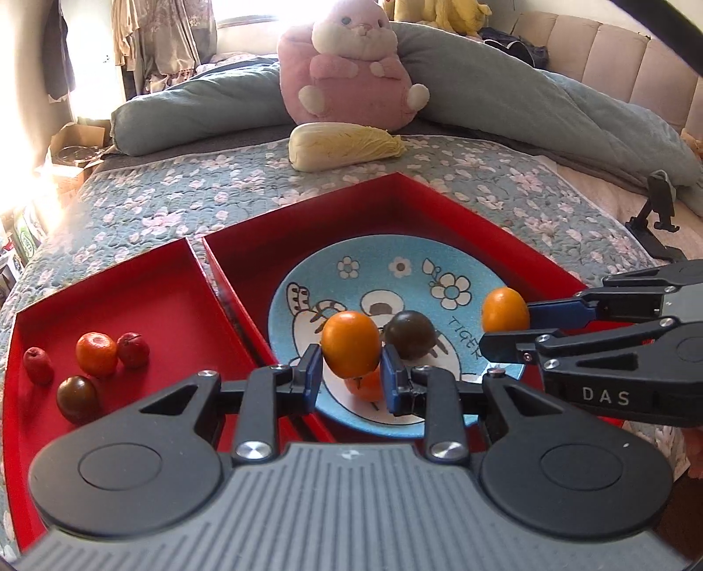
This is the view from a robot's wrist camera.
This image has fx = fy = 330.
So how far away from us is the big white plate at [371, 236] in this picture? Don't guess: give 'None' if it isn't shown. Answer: None
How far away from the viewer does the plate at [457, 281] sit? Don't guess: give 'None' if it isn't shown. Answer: The camera depth at the plate at [457, 281] is 303 millimetres.
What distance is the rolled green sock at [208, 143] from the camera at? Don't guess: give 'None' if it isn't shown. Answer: None
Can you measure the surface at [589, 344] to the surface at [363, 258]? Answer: Taking depth into account, the surface at [589, 344] and the surface at [363, 258] are 235 millimetres apart.
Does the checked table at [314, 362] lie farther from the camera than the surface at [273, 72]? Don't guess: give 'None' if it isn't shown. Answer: None
